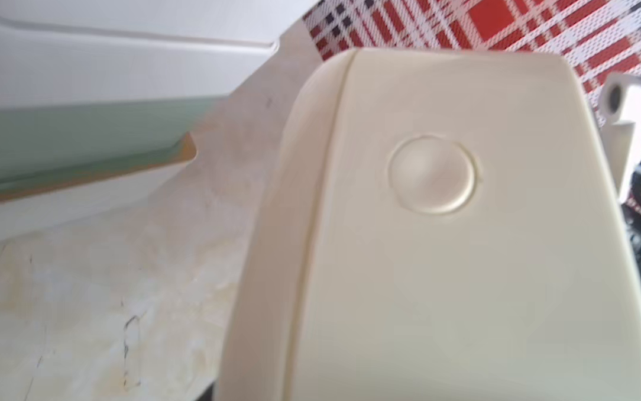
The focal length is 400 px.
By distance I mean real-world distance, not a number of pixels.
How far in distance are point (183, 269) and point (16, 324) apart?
13.3 centimetres

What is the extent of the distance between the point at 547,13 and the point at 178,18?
62.6 cm

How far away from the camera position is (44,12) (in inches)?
7.51

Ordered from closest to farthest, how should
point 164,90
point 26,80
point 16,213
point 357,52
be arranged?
point 357,52
point 26,80
point 164,90
point 16,213

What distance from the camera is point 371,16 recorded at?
0.797 metres

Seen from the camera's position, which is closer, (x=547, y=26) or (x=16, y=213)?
(x=16, y=213)

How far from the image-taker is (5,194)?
0.322 m

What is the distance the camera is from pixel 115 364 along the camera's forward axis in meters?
0.424

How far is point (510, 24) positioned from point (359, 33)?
321 mm

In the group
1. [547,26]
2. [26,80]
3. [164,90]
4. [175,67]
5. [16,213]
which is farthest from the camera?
[547,26]

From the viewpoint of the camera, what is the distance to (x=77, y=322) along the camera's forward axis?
0.416 m

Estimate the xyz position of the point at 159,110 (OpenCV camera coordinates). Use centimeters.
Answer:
(-11.0, -6.2, 31.5)

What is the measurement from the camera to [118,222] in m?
0.465

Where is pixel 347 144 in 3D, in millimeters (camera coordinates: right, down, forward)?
(5, -10, 72)

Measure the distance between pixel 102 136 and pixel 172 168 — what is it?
10.1 centimetres

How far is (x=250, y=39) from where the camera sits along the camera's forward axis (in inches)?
10.92

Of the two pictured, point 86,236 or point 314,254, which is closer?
point 314,254

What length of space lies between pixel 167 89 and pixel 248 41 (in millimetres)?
59

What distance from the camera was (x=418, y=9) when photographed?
73.1cm

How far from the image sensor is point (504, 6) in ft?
2.074

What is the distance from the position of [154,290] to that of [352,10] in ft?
2.040

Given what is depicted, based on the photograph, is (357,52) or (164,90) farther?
(164,90)

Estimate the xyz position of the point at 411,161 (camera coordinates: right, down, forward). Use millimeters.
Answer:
(16, -6, 68)
